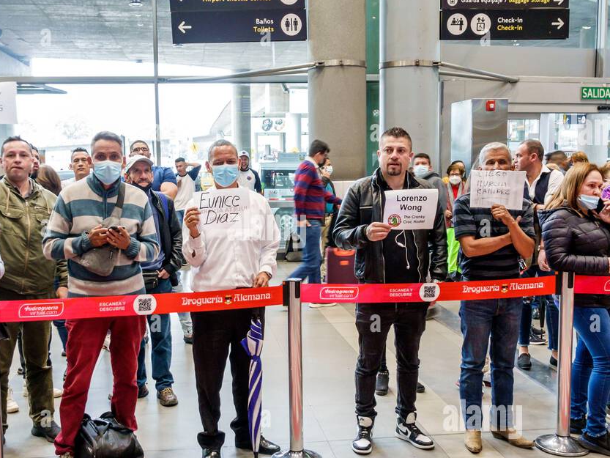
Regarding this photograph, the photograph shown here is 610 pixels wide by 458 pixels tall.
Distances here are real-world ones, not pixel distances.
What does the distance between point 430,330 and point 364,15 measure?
180 inches

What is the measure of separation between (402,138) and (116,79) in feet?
26.2

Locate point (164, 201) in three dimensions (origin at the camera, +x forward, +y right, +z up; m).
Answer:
(5.52, -1.15, 0.23)

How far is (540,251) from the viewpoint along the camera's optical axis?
5.55 m

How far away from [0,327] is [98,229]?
864 mm

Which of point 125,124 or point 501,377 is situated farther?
point 125,124

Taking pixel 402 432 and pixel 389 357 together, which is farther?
pixel 389 357

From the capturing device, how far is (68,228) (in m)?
3.96

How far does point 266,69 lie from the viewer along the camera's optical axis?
11292mm

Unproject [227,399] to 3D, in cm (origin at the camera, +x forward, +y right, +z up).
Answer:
(541, -63, -138)

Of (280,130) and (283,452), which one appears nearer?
(283,452)

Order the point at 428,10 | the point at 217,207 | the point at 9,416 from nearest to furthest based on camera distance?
the point at 217,207, the point at 9,416, the point at 428,10

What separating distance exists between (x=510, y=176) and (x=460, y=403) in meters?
2.03

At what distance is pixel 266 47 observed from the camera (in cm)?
1198

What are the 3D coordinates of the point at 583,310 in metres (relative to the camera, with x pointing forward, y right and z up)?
(4.53, 1.81, -0.53)

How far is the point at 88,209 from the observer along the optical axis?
156 inches

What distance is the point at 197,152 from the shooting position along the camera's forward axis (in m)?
11.7

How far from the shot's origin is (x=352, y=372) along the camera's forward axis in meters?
6.19

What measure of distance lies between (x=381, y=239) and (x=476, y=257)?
663 mm

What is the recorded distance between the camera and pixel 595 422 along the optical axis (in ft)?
14.9

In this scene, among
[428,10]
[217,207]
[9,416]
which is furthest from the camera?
[428,10]

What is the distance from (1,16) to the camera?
1098 centimetres

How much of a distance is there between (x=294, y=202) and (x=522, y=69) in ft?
20.0
